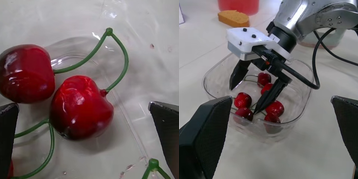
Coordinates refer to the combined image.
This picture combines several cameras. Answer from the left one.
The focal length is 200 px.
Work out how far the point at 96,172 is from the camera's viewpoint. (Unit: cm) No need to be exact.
Approximately 11 cm.

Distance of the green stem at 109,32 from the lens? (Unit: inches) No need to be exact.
Approximately 5 in.

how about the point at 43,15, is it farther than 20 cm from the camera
No.

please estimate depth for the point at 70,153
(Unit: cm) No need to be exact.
Approximately 11 cm.

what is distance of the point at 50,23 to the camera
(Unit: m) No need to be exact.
Approximately 0.13 m.

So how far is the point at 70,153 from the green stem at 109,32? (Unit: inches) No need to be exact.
Approximately 3 in.

